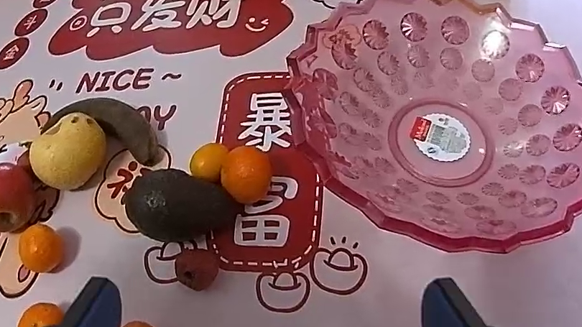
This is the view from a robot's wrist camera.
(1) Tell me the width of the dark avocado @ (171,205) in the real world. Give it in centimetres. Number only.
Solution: 5.2
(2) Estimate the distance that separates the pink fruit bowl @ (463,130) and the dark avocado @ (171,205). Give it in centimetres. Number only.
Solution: 26.2
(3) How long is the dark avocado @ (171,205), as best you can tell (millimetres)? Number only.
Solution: 91
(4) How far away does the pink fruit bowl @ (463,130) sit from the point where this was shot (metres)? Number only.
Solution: 0.374
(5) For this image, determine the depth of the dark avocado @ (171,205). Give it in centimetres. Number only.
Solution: 31.6
